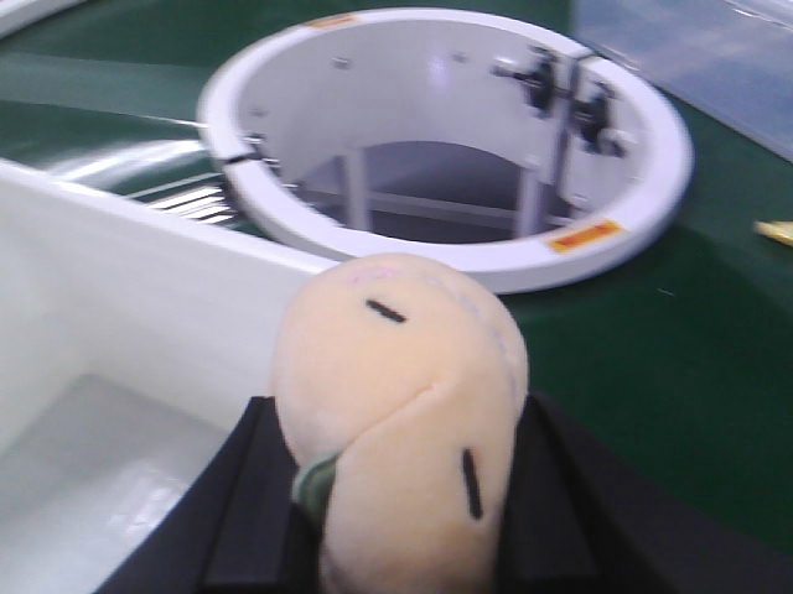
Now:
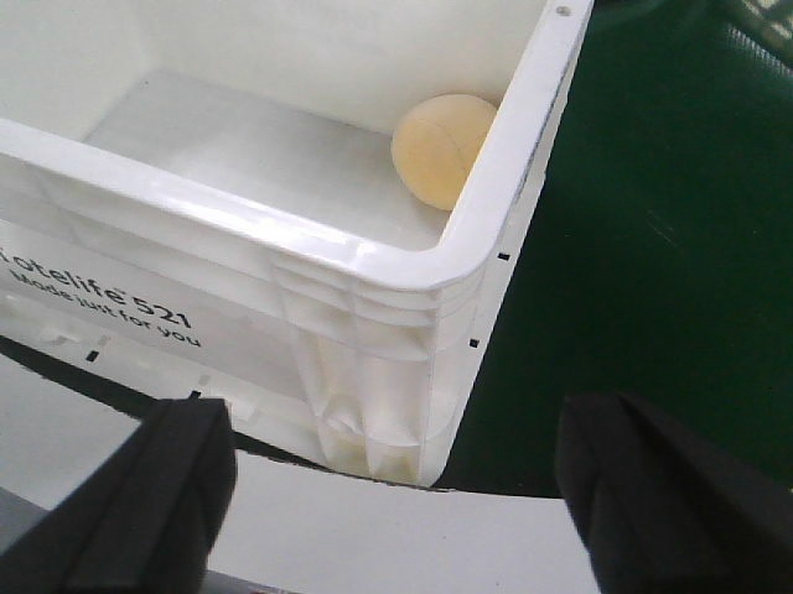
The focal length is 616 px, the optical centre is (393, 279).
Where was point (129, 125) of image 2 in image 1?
[44, 449]
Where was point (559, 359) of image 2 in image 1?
out of view
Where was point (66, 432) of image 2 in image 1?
out of view
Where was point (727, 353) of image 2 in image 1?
out of view
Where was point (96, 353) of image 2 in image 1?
out of view
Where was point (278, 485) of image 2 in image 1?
out of view
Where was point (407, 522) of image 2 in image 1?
out of view
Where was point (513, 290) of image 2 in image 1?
out of view
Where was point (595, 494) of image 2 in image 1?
on the gripper
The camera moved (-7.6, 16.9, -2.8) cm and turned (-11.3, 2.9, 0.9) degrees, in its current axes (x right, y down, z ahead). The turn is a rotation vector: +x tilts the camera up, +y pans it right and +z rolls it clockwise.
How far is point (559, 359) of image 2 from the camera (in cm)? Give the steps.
Match in image 1: out of view, so can't triangulate
Depth ≈ 39.1 cm
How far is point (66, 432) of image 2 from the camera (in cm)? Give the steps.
Match in image 1: out of view, so can't triangulate
Depth ≈ 34.8 cm
